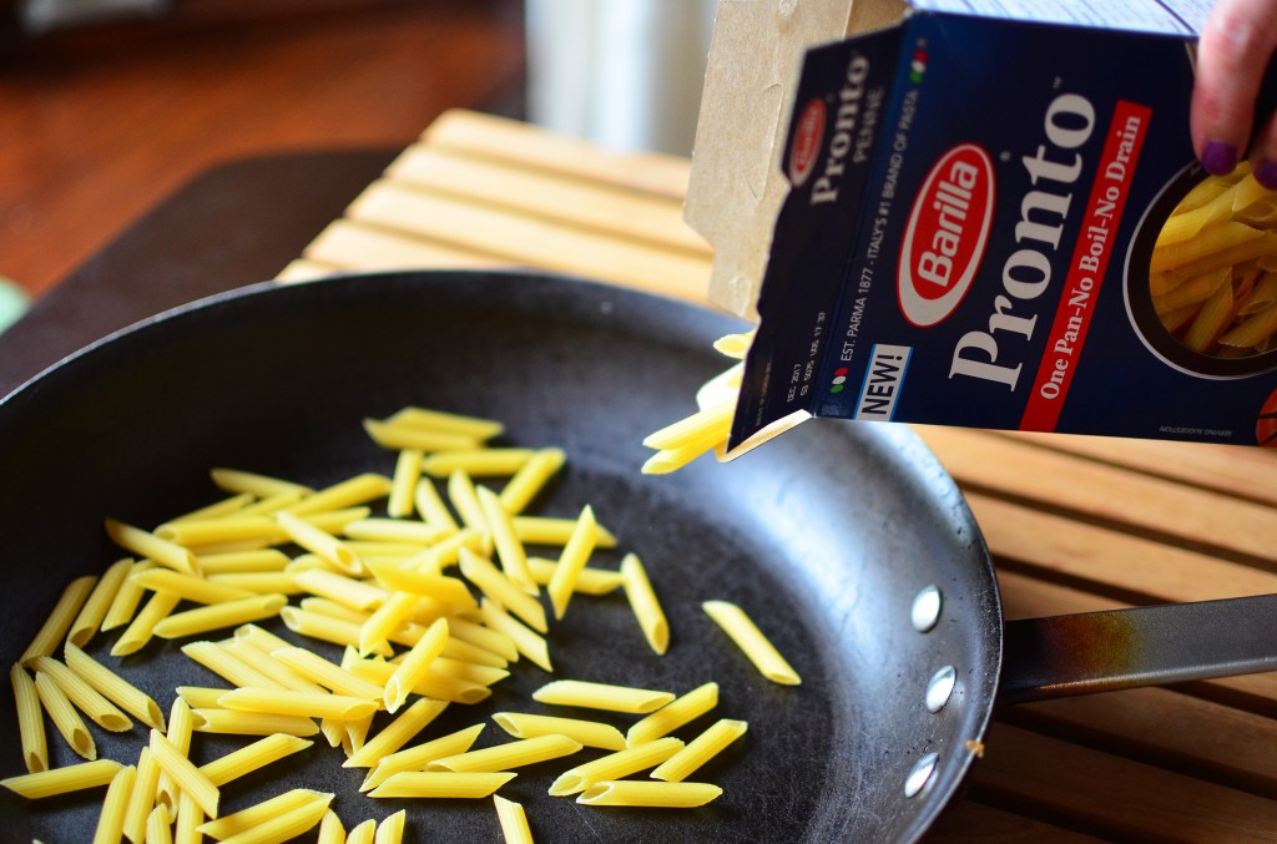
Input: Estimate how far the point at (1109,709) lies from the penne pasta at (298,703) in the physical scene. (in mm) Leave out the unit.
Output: 257
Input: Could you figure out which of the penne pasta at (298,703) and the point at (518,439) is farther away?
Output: point at (518,439)
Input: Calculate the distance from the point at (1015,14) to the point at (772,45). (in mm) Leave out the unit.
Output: 80
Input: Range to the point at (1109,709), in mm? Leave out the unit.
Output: 581
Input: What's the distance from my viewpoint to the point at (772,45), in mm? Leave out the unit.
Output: 530
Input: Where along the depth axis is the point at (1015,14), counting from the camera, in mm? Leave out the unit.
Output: 477
